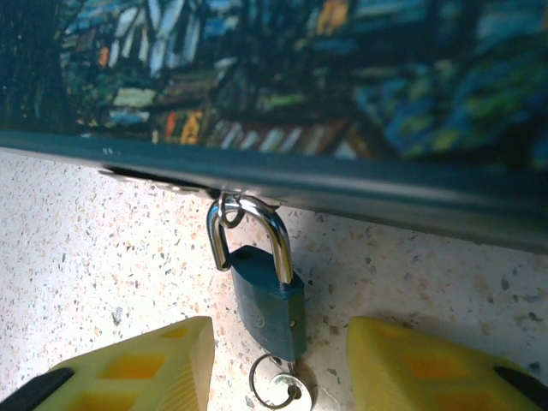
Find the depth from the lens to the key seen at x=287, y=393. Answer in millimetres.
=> 104 mm.
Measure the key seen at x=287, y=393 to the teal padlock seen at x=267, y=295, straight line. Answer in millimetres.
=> 43 mm.
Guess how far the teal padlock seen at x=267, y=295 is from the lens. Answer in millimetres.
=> 82 mm.
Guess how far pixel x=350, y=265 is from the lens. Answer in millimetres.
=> 100 mm.
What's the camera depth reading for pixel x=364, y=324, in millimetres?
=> 83 mm.
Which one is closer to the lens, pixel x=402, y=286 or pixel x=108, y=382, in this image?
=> Pixel x=108, y=382.
